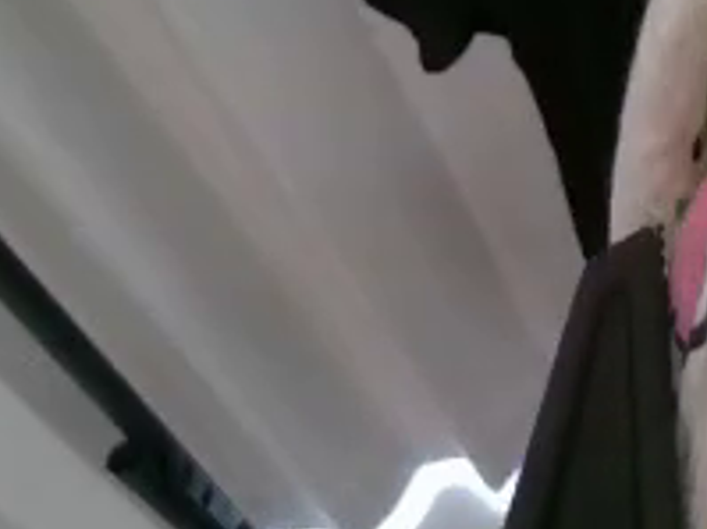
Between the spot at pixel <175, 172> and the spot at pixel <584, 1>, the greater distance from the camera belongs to the spot at pixel <175, 172>.
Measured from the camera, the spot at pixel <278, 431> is 1.39m away.
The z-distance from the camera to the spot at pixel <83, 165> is 1.13m.
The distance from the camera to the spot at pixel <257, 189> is 1.21m.
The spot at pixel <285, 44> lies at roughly 1.12m from the camera.
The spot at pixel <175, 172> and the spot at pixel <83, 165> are 0.08m apart.
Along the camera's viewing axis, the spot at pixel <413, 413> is 1.45m out.
